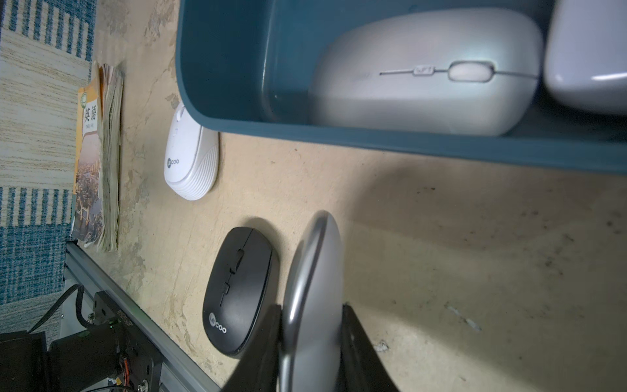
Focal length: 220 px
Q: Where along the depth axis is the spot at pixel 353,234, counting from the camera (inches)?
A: 5.7 in.
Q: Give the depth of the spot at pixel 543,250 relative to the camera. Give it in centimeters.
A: 9.8 cm.
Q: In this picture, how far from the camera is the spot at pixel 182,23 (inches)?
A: 5.2 in.
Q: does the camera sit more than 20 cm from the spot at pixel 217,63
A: No.
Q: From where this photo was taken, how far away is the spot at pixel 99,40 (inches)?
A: 15.8 in.
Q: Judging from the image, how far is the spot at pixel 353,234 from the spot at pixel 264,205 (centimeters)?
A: 8.1 cm.
